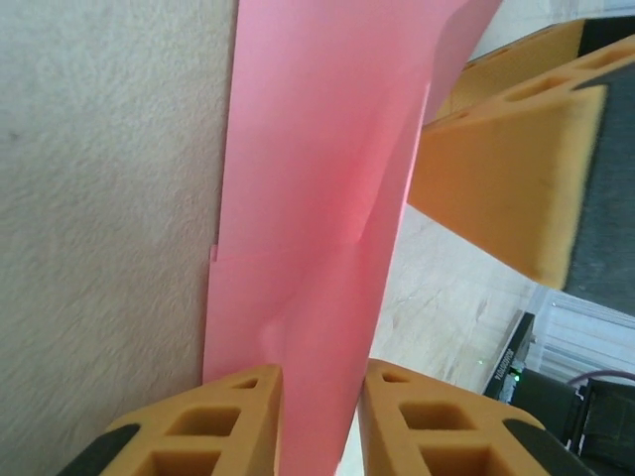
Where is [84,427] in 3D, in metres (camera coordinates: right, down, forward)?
(-0.043, 0.036, 0.072)

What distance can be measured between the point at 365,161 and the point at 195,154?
0.052 meters

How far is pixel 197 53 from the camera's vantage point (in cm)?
7.3

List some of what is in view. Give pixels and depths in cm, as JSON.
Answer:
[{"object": "paper", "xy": [317, 178], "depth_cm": 10.2}]

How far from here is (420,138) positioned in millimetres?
85

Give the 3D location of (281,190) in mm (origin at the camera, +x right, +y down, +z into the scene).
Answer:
(-8, -11, 95)

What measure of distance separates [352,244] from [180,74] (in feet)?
0.197

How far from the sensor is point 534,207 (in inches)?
2.62

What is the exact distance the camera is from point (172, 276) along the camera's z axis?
79 mm

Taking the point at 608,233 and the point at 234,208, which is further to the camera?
the point at 234,208

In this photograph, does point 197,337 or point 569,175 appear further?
point 197,337

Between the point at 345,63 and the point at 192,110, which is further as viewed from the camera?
the point at 345,63

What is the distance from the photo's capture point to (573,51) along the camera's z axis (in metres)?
0.120

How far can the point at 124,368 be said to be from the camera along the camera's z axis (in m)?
0.076

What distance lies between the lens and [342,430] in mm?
98

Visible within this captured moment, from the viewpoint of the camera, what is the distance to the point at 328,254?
0.107m

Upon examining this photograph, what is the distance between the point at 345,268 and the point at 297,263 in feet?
0.043

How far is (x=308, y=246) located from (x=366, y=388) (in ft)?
0.133
